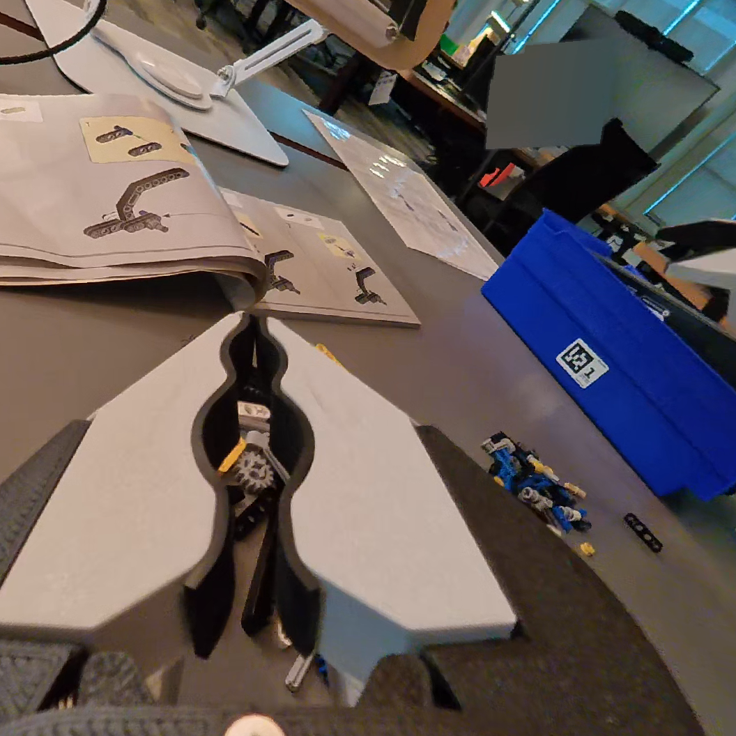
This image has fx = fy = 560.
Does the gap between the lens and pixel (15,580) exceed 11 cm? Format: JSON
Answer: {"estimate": false}
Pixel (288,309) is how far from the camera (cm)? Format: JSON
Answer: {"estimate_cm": 33.8}
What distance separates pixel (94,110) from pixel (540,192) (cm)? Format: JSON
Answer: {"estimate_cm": 257.0}
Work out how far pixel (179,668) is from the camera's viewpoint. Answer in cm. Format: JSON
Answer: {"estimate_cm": 15.3}
